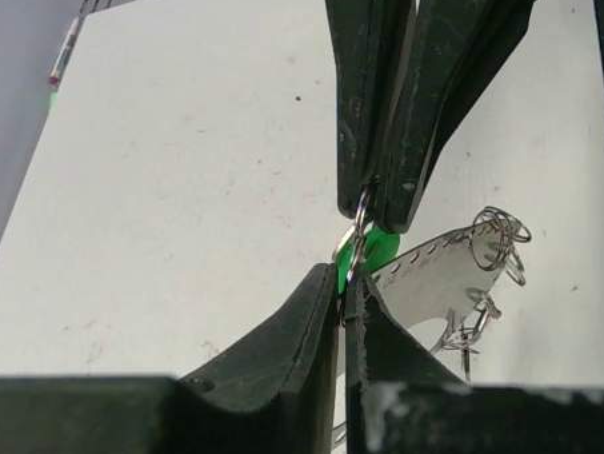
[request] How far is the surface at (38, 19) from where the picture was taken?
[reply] 88.5 cm
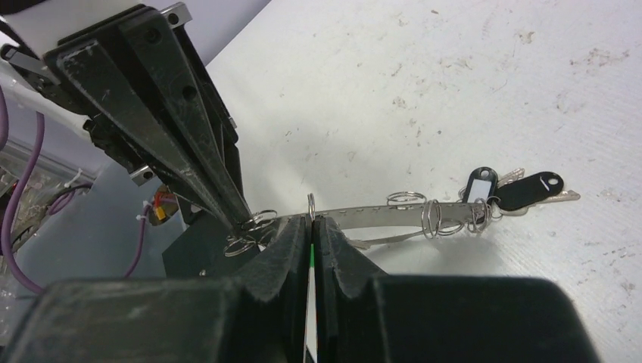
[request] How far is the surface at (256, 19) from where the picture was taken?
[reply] 67.4 cm
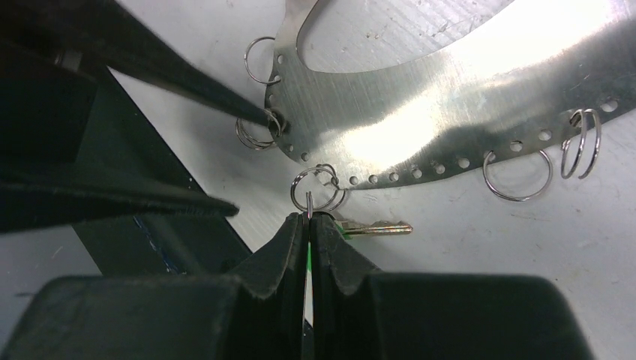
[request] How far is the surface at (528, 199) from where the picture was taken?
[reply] 12.3 cm
